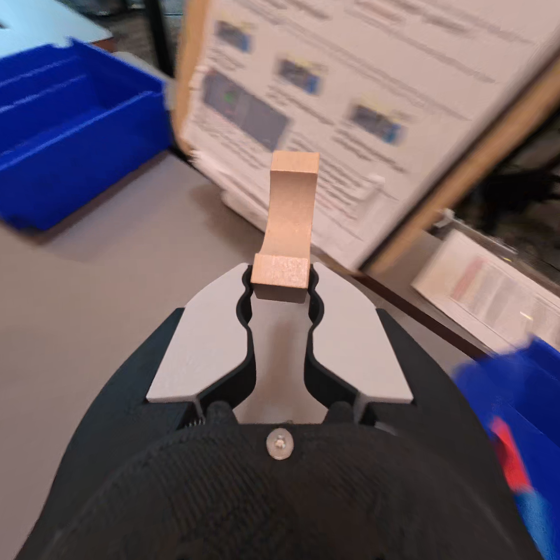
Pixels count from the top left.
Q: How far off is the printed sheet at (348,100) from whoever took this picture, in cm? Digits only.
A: 21
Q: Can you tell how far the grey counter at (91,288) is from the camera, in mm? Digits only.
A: 317
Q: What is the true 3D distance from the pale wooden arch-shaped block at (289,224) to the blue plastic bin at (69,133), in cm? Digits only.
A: 35
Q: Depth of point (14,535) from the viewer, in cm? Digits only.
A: 21
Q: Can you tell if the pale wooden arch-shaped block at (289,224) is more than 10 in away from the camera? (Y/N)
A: N
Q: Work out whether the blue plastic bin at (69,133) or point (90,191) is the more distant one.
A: point (90,191)
